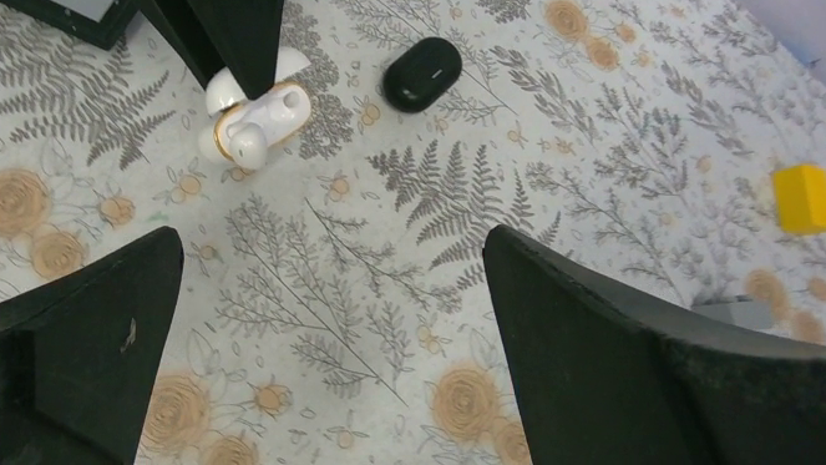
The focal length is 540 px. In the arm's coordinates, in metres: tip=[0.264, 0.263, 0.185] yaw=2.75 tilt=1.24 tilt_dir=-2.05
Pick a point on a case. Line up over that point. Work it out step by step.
Case: pixel (263, 125)
Where the gripper would land: (265, 307)
Offset right in the picture: about -0.014 m
Offset up in the picture: about 0.066 m
Picture right, in the arm's axes = (cos(yaw), sin(yaw)) = (cos(2.75), sin(2.75)) = (-0.924, 0.382)
Picture up, in the arm's axes = (-sin(yaw), cos(yaw)) = (-0.382, -0.924)
Move = offset right * picture right + offset up * picture up = -0.014 * (-0.924, 0.382) + 0.066 * (-0.382, -0.924) = (-0.012, -0.066) m
Target = tip + move = (0.264, 0.263) + (-0.012, -0.066) = (0.252, 0.197) m
Distance to move = sqrt((-0.012)^2 + (-0.066)^2) = 0.067 m
Already lined up (within 0.02 m)? 0.067 >= 0.02, so no
